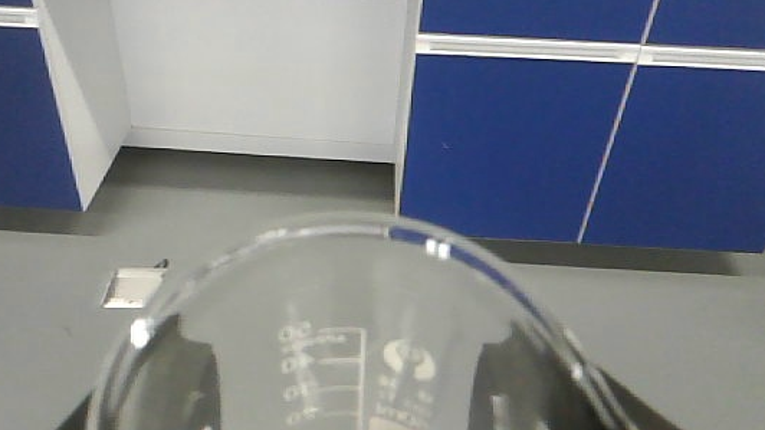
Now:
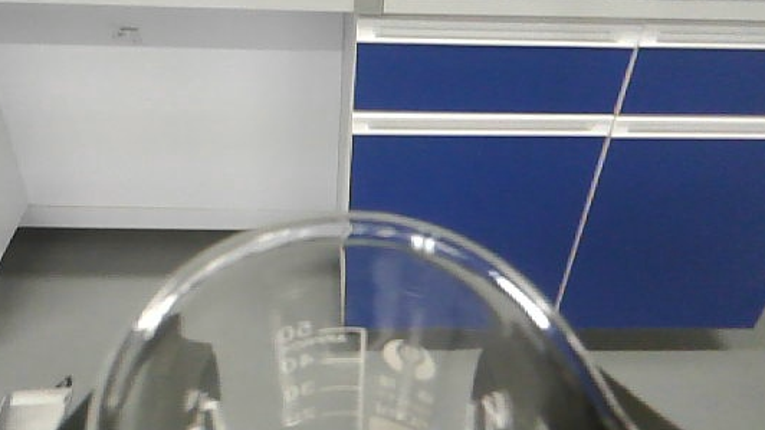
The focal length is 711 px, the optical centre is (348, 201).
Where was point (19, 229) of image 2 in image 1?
[123, 147]
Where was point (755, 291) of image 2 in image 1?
out of view
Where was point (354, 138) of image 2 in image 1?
[417, 57]
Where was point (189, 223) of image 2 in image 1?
[265, 149]
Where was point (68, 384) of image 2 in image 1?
[165, 265]
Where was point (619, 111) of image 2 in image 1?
[645, 41]
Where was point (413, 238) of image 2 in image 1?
moved
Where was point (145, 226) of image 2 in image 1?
[228, 150]
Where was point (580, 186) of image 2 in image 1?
[609, 109]
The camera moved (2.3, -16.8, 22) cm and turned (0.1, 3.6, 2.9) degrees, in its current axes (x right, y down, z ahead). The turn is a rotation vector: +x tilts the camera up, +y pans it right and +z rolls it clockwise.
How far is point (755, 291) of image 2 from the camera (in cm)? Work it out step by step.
Same point in image 1: out of view, so can't triangulate
Estimated depth: about 129.1 cm
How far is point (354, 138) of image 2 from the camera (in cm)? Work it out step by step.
Same point in image 1: (417, 57)
Lens distortion: small
Without the rotation = (417, 57) rotated by (-0.1, -3.6, -2.9) degrees = (365, 57)
Disparity in y = 57 - 138 = -81 px
Pixels from centre = 57 - 201 = -144 px
Depth = (focal length * move down - pixels from centre * move ahead) / disparity = (711 * (-16.8) - (-144) * 22) / (-81) = (-11944.8 - (-3168)) / (-81) = -8776.8 / (-81) = 108.4 cm
